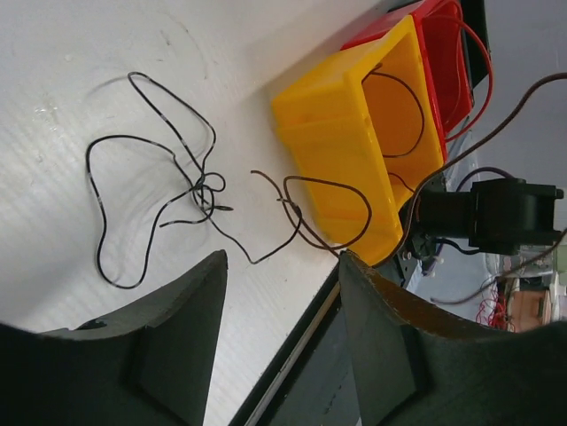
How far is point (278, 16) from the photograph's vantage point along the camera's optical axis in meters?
0.272

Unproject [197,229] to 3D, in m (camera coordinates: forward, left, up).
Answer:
(0.223, 0.057, -0.007)

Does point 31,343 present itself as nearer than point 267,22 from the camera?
Yes

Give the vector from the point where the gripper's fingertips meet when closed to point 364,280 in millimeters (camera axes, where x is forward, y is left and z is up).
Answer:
(-44, -26, -2)

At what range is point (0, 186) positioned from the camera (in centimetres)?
14.7

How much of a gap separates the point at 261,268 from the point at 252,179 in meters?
0.068

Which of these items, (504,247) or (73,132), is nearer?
(73,132)

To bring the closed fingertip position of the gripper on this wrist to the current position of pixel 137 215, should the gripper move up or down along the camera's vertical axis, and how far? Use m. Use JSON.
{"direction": "up", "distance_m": 0.019}

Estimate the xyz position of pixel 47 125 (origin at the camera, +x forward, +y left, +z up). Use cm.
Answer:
(15.9, 11.0, 4.3)

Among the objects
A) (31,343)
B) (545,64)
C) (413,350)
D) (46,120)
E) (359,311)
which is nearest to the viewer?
(31,343)

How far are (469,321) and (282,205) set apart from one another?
213 mm

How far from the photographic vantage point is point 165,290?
0.323 ft

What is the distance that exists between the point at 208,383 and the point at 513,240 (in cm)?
38.4

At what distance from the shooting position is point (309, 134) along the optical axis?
0.841 feet

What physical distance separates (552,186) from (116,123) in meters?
0.424

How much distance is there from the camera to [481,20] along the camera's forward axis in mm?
438

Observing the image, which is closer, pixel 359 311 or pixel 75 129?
pixel 359 311

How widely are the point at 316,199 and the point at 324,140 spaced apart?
6.5 centimetres

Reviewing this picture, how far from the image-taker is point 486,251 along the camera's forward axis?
40.8 centimetres

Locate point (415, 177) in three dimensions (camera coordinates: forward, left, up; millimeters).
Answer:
(358, -135, 42)

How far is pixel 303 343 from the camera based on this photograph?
0.315m

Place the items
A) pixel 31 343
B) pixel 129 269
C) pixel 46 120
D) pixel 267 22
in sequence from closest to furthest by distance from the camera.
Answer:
pixel 31 343 → pixel 46 120 → pixel 129 269 → pixel 267 22

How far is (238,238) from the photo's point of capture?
0.249 m

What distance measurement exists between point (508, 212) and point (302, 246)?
0.805ft

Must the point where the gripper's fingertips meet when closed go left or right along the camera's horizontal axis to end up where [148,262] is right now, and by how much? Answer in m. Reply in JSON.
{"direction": "left", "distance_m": 0.077}

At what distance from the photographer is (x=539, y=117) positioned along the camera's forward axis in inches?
23.95

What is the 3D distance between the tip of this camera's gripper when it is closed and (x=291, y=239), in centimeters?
14.5
